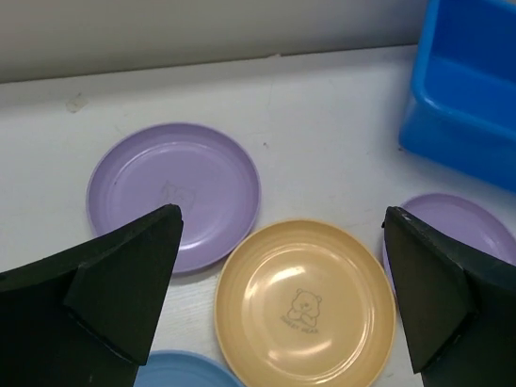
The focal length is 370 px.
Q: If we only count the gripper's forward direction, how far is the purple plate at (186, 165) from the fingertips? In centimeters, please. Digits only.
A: 22.9
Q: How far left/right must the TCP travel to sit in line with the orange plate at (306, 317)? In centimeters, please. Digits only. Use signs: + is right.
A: +1.9
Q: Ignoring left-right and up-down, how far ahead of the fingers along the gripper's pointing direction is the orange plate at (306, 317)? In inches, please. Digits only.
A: 2.1
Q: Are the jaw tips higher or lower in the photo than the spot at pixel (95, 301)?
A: higher
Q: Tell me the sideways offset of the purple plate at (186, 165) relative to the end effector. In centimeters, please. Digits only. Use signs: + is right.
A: -13.6
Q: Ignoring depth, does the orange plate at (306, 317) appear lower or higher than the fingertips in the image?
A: lower
